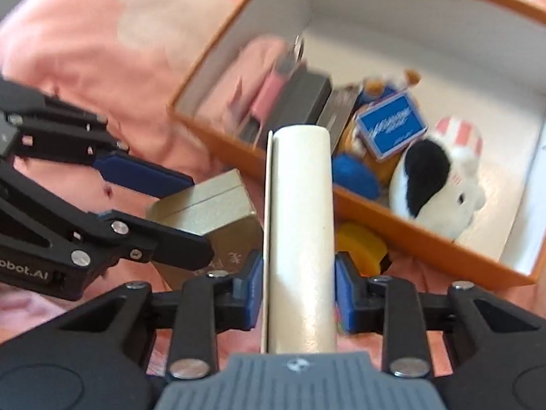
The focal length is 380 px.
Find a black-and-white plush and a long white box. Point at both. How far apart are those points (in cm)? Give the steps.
Black-and-white plush: pixel (437, 185), depth ~ 24.4 cm
Long white box: pixel (302, 235), depth ~ 13.5 cm
Gap in the image plane ~ 9.3 cm
Depth gap = 24.4 - 13.5 = 10.9 cm
Straight-line distance = sqrt(gap in the image plane**2 + depth gap**2) = sqrt(9.3**2 + 10.9**2) = 14.3 cm
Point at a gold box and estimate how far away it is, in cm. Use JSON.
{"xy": [207, 210], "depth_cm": 17.4}
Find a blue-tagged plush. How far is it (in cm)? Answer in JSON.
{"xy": [387, 125], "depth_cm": 28.0}
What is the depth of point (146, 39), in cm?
33.7
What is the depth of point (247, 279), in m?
0.107
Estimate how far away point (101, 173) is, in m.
0.176
